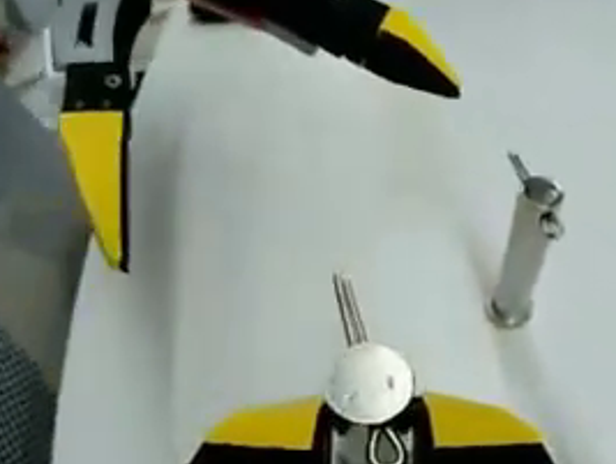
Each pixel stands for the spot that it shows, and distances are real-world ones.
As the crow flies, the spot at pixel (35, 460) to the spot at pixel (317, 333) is 140 millimetres.
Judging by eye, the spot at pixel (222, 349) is 184 millimetres from the camera.
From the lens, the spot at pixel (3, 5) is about 207 millimetres away.
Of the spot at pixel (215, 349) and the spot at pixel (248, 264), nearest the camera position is the spot at pixel (215, 349).
